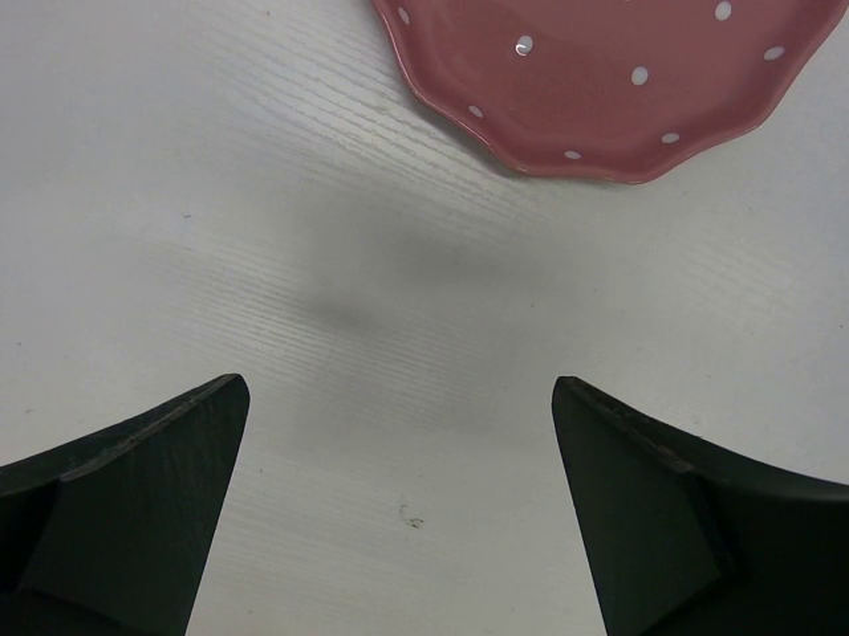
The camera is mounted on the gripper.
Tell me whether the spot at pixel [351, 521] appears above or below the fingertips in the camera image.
Below
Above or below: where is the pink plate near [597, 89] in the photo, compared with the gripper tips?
Above
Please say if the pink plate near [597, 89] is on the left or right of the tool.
Right
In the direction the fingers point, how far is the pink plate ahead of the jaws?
0.128 metres
